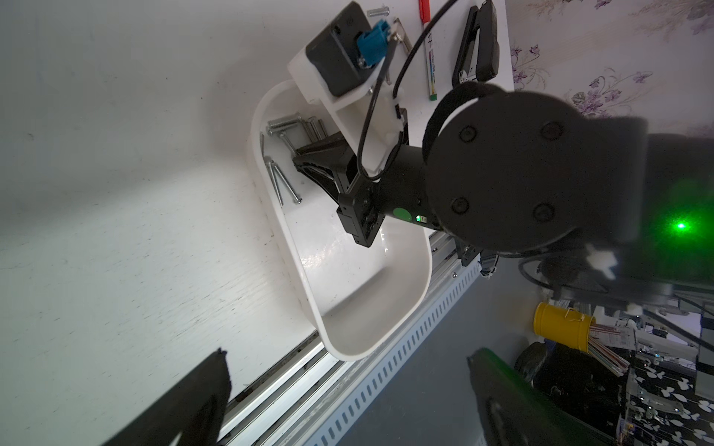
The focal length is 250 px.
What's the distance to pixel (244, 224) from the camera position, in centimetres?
23.2 centimetres
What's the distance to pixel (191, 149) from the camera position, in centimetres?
20.5 centimetres
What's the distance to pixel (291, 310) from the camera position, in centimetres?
26.4 centimetres
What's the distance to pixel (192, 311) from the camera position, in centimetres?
21.2 centimetres
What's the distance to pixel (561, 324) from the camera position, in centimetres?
64.6 centimetres
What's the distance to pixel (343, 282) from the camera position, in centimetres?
29.8 centimetres
